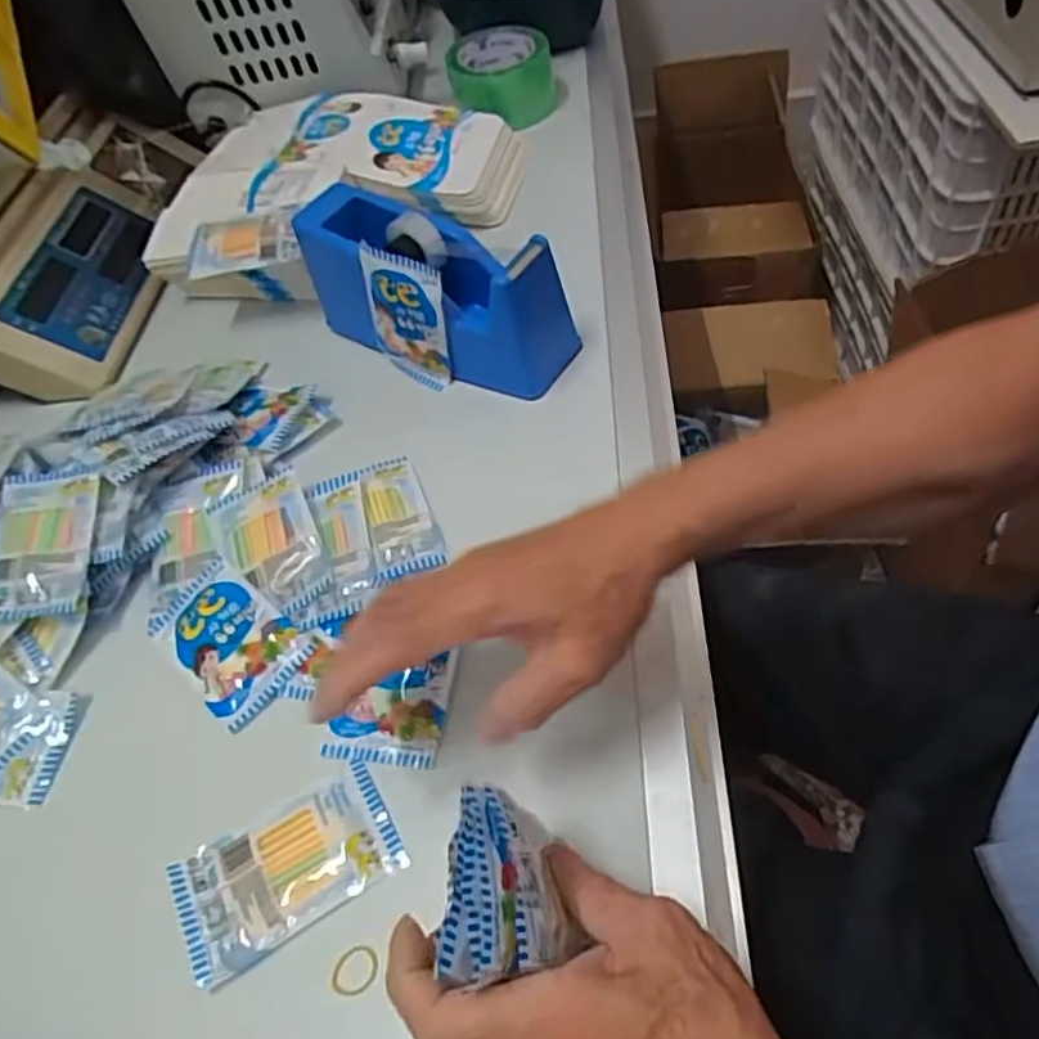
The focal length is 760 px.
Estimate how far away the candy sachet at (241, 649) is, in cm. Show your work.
Edge pixels: (165, 595), (273, 702)
Actual size ≈ 8.9 cm
Size in the image = √((273 − 165)² + (702 − 595)²) = 152 px
Depth = focal length × actual size / size in the image = 760 × 8.9 / 152 = 44.5 cm
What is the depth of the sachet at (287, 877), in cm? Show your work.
Edge pixels: (182, 934), (391, 818)
Actual size ≈ 11.7 cm
Size in the image = √((391 − 182)² + (934 − 818)²) = 239 px
Depth = focal length × actual size / size in the image = 760 × 11.7 / 239 = 37.2 cm
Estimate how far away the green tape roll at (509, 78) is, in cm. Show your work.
Edge pixels: (447, 78), (555, 78)
Actual size ≈ 11.0 cm
Size in the image = 555 − 447 = 108 px
Depth = focal length × actual size / size in the image = 760 × 11.0 / 108 = 77.4 cm
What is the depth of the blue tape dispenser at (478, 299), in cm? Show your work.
Edge pixels: (301, 254), (577, 328)
Actual size ≈ 20.6 cm
Size in the image = √((577 − 301)² + (328 − 254)²) = 286 px
Depth = focal length × actual size / size in the image = 760 × 20.6 / 286 = 54.7 cm
